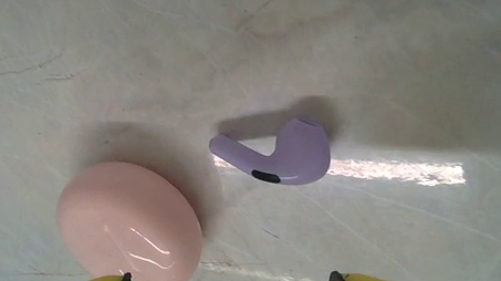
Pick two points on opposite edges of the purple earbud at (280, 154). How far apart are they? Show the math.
Actual span ≈ 2.6 cm
Endpoints: (234, 165), (328, 144)
Apparent span = √((328 - 234)² + (165 - 144)²) = 96 px
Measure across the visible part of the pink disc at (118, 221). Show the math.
Actual span ≈ 4.7 cm
Endpoints: (60, 200), (200, 252)
Apparent span = √((200 - 60)² + (252 - 200)²) = 149 px
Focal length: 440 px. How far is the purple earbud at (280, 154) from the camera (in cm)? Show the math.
Depth = focal length × actual span / apparent span = 440 × 2.6 / 96 = 11.9 cm
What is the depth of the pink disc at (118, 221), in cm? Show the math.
Depth = focal length × actual span / apparent span = 440 × 4.7 / 149 = 13.9 cm
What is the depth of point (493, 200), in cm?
10.7
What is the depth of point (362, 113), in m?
0.11
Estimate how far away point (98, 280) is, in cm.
8.5
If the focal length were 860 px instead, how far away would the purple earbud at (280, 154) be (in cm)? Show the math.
Depth = focal length × actual span / apparent span = 860 × 2.6 / 96 = 23.3 cm
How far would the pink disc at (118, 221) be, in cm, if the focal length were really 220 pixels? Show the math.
Depth = focal length × actual span / apparent span = 220 × 4.7 / 149 = 6.9 cm
